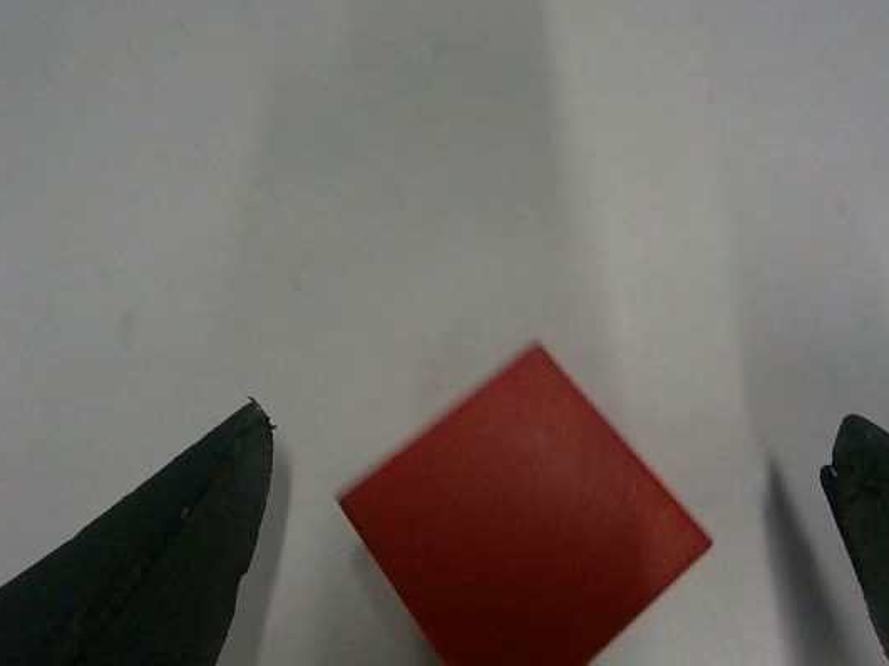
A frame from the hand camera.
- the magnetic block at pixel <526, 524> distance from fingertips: 0.019 meters
